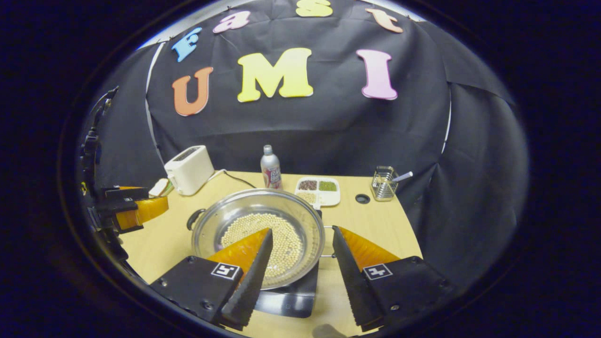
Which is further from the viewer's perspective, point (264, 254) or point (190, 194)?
point (190, 194)

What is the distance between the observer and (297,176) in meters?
0.66

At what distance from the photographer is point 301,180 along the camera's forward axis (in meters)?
0.61

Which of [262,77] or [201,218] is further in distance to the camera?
[262,77]

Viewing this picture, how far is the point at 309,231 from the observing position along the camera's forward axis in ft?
0.96

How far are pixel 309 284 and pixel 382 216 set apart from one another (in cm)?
32.1

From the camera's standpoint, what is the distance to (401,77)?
1.476ft

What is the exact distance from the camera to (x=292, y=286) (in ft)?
0.67

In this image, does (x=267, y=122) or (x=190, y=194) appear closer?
(x=190, y=194)

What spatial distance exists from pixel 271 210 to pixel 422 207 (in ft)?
2.91

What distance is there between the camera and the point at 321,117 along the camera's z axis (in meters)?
0.62

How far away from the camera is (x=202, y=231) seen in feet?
0.86

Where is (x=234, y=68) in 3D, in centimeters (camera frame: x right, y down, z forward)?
(-31.9, -55.0, 53.2)

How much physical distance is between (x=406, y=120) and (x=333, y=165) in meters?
0.44

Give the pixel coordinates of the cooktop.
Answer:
(286, 299)

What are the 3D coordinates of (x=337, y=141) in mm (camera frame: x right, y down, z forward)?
(165, -139, 659)

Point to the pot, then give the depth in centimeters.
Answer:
(244,206), 35.7 centimeters

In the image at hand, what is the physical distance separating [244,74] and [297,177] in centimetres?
60.4

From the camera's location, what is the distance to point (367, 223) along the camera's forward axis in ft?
1.28
